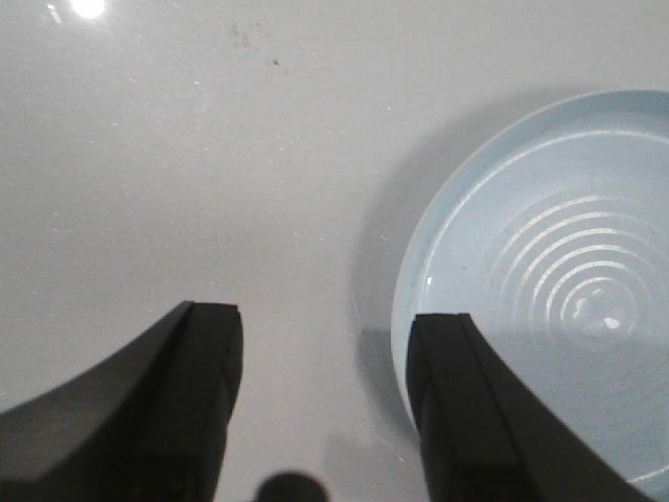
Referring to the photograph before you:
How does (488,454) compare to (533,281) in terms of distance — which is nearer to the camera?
(488,454)

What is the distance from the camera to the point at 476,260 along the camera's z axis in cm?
21.7

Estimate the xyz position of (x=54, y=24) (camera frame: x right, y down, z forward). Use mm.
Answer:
(-111, -81, 205)

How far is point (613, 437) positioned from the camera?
8.84 inches

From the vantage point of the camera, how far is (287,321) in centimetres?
21.9

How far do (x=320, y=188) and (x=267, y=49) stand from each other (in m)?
0.06

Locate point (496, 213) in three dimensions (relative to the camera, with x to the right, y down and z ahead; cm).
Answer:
(6.7, -0.6, 21.5)

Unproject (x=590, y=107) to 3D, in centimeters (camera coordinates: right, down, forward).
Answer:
(10.4, -4.9, 21.0)

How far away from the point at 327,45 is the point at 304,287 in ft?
0.33

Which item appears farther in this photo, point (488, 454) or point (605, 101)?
point (605, 101)

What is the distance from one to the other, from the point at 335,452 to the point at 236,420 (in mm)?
45

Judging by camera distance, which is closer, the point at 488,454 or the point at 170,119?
the point at 488,454

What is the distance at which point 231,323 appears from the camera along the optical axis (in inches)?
4.26

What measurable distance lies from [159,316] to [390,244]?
10.3cm

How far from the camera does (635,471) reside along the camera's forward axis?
225 millimetres

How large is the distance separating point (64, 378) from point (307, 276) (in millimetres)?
113

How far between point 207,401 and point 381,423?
156mm

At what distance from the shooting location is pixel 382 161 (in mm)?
213

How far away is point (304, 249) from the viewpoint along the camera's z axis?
0.710 feet

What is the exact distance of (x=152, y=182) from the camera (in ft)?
0.70

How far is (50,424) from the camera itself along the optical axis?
7.0 cm
